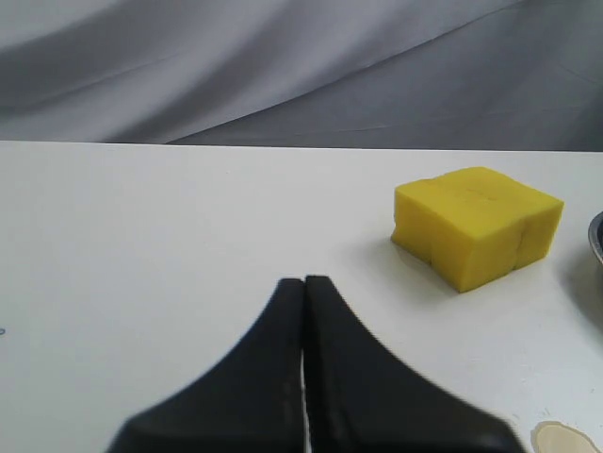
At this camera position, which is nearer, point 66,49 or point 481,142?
point 66,49

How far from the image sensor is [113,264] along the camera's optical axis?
0.44 meters

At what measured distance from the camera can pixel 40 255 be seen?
44.7 centimetres

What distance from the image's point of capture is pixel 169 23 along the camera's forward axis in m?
1.04

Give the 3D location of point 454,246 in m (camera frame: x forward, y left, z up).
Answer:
(0.397, -0.132, -0.035)

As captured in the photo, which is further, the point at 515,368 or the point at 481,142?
the point at 481,142

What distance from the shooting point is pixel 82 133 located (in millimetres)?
1102

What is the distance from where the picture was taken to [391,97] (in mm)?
1223

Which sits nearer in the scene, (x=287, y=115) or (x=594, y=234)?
(x=594, y=234)

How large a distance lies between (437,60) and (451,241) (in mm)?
917

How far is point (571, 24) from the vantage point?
46.46 inches

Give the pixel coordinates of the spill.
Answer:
(563, 440)

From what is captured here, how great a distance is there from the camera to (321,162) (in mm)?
643

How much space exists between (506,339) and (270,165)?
1.208 feet

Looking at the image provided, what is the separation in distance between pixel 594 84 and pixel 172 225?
4.114 feet

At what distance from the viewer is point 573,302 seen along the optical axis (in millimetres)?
404

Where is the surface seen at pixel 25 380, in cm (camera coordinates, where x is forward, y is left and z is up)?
(32.4, 19.0, -12.1)

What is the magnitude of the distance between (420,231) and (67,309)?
31.4cm

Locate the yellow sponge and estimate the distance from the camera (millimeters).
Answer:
(477, 225), 392 millimeters
